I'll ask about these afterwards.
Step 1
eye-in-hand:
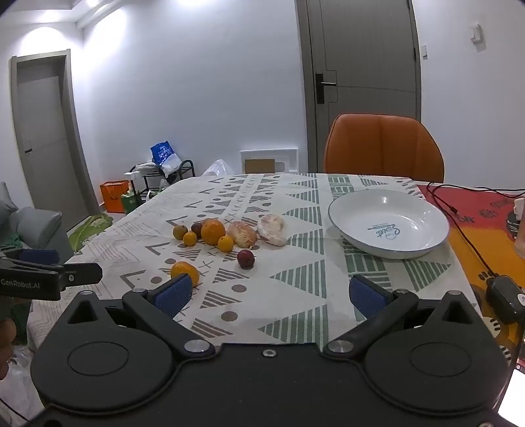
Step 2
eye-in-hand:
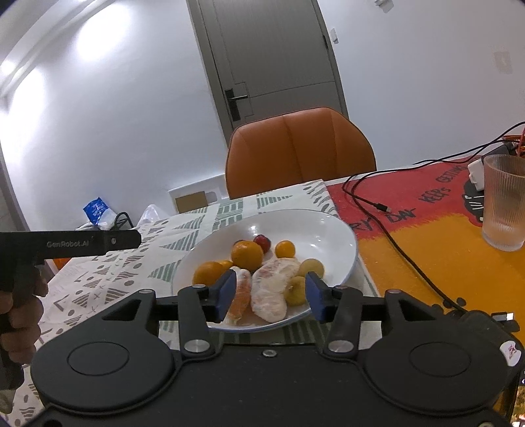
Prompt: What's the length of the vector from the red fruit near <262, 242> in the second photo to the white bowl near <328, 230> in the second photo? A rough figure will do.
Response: 8cm or so.

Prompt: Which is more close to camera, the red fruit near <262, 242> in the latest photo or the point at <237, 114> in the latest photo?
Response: The red fruit near <262, 242> in the latest photo, I think.

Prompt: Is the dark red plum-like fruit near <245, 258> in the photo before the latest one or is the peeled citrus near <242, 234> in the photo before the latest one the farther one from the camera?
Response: The peeled citrus is further.

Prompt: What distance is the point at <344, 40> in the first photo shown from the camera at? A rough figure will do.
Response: Estimated at 137cm.

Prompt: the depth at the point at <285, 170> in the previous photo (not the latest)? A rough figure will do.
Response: The point at <285, 170> in the previous photo (not the latest) sits about 191cm away.

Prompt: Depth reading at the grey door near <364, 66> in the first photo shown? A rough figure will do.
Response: About 143cm from the camera.

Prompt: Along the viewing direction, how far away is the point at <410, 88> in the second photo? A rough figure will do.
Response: 77cm.

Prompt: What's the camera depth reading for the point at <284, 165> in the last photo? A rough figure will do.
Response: About 78cm.

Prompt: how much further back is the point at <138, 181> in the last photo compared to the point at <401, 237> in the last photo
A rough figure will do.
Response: 145cm.

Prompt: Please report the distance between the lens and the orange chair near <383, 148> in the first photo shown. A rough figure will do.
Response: Its depth is about 84cm.

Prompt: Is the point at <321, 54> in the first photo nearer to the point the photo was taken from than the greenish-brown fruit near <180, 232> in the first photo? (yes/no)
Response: No.

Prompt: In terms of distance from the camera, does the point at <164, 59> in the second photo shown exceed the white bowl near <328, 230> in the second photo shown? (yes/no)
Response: Yes.

